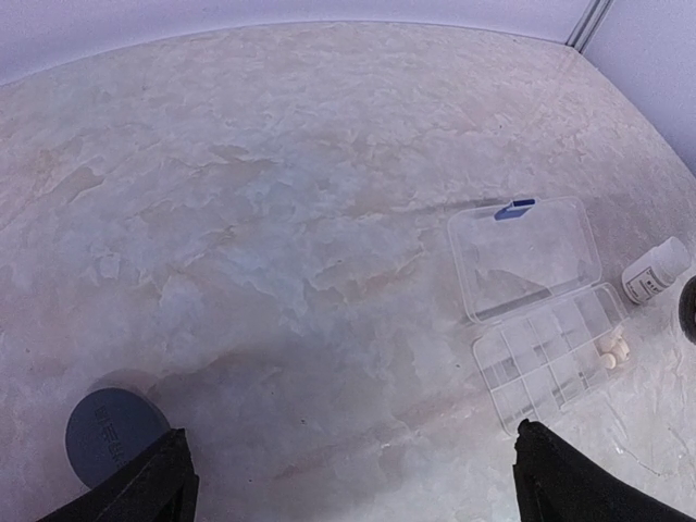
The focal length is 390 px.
[request] distance camera the blue latch at pixel (513, 208)
1: 22.7 in
2: 9.1 in
3: 14.4 in
[reply] 2
[request] Camera distance of the round grey cap at pixel (114, 436)?
1: 10.8 in
2: 5.3 in
[reply] 2
[request] Please verify whether the lens is less than 21 in from the small white bottle at pixel (655, 273).
1: Yes
2: No
[reply] 1
[request] Estimate the camera's range to the spot at (656, 423).
1: 8.0 in
2: 4.8 in
[reply] 1
[request] From where this photo was taken, how far away is the spot at (159, 182)?
1: 16.8 in
2: 9.1 in
[reply] 2
[request] In this picture, how far from the camera is the spot at (674, 178)?
1: 25.7 in
2: 15.9 in
3: 9.8 in
4: 41.6 in
[reply] 2
